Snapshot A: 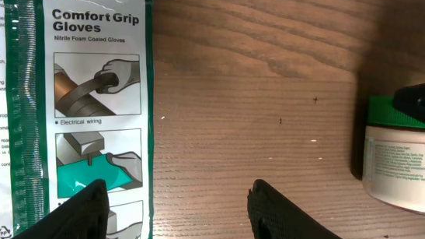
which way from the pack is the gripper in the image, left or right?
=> right
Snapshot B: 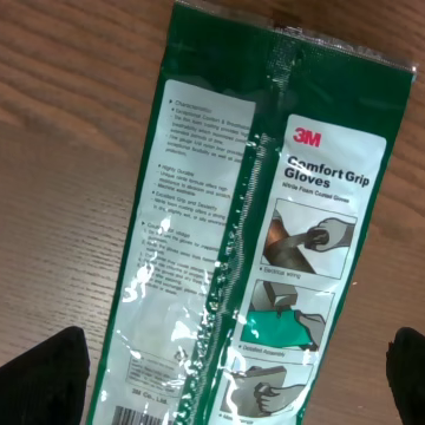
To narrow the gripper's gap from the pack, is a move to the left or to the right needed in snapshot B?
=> right
